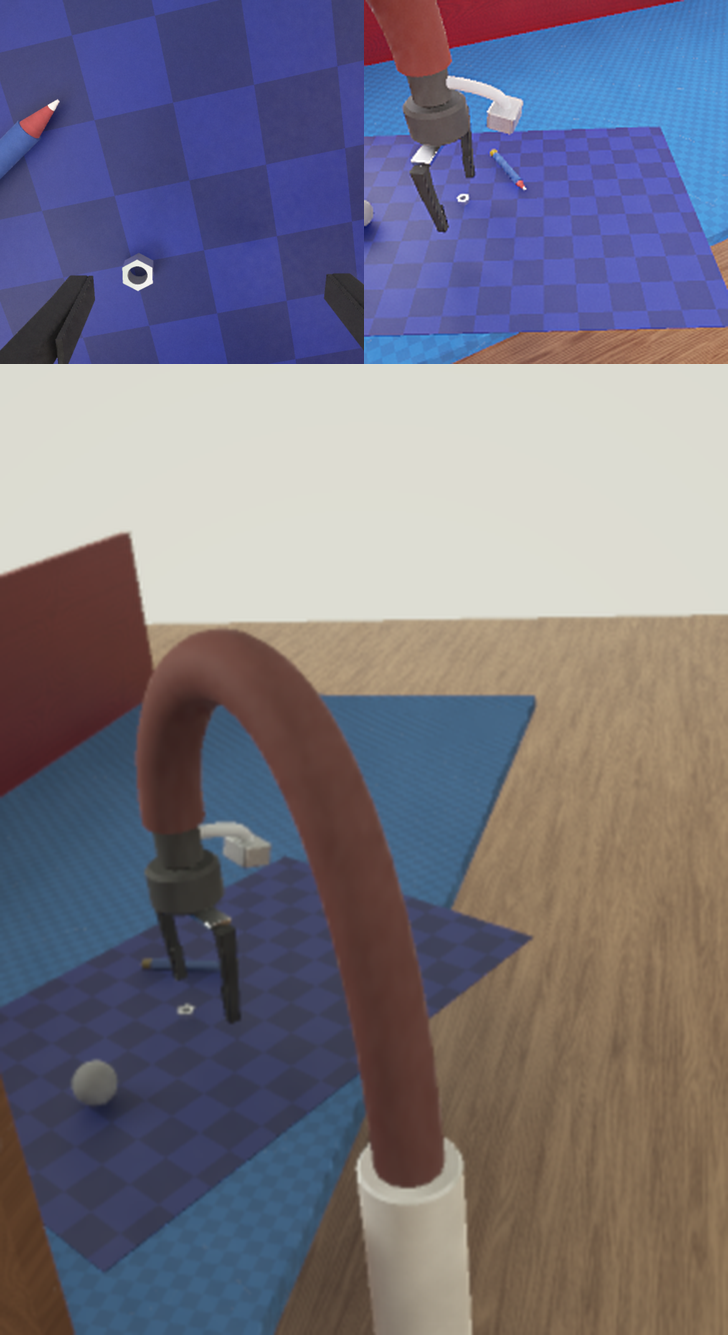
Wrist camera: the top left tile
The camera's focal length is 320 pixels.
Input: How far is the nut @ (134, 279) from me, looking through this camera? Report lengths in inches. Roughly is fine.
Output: About 7 inches
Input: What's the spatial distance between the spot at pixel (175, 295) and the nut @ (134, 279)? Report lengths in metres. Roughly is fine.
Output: About 0.03 metres
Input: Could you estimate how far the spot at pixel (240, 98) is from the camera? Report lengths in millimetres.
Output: About 160 millimetres
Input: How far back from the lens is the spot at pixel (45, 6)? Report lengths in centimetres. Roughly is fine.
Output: About 15 centimetres
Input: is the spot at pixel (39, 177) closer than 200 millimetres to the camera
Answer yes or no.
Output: Yes
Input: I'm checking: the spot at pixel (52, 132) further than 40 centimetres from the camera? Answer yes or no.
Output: No
